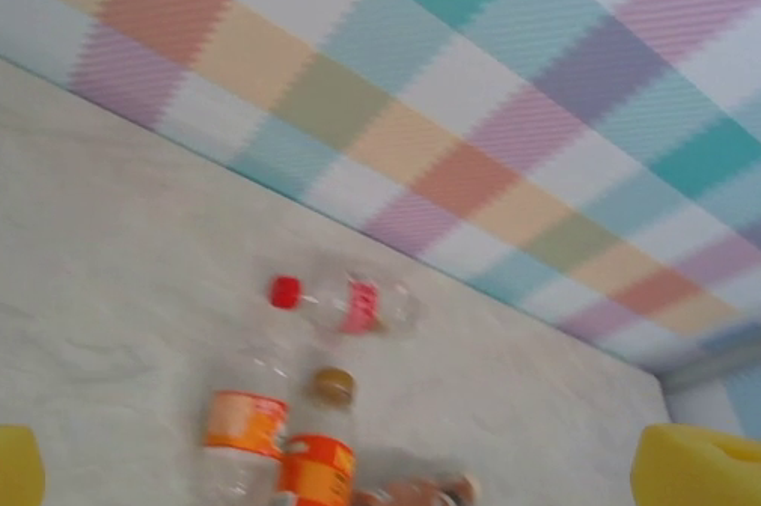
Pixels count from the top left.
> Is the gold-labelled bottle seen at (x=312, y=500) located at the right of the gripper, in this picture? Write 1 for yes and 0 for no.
0
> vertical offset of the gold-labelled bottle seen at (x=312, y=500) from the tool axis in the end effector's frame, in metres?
0.286 metres down
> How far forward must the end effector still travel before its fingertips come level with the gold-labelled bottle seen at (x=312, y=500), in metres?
around 0.227 metres
